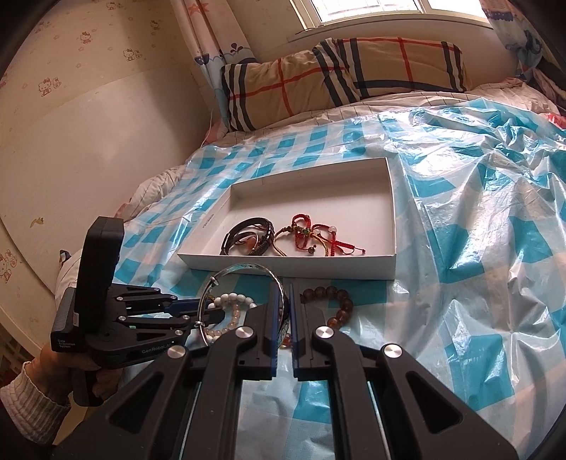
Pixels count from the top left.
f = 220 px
Input: Find the depth of the plaid pillow at pixel [336, 74]. Answer in a sentence.
Output: In this image, the depth of the plaid pillow at pixel [336, 74] is roughly 72.0 cm.
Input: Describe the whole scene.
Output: A bed covered with a shiny blue and white checked sheet stands under a window, with plaid pillows at the far end. An open white box on the bed holds bracelets and red cords, and strings of beads lie in front of it. In the foreground are black mechanical arms and a metal ring, and a hand grips a black device on the left.
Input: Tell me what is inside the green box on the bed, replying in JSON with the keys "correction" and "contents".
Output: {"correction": "The box on the bed is white, not green.", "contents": ["dark bracelets", "red cords"]}
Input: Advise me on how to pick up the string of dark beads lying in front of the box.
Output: Pinch the strand gently at one point and lift it slowly so that the string doesn't snag or break.
Input: For this image, determine the depth of the white box at pixel [283, 265]. Answer in a sentence.
Output: The picture puts the white box at pixel [283, 265] at a depth of 22.2 cm.
Input: Is point [295, 319] more in the foreground than point [232, 163]? (yes/no)
Output: Yes
